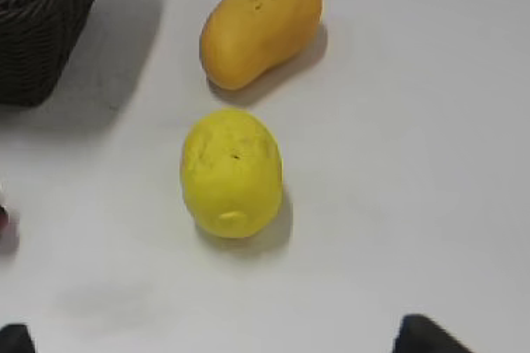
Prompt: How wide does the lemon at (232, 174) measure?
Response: around 5.6 cm

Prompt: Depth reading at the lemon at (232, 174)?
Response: around 36.9 cm

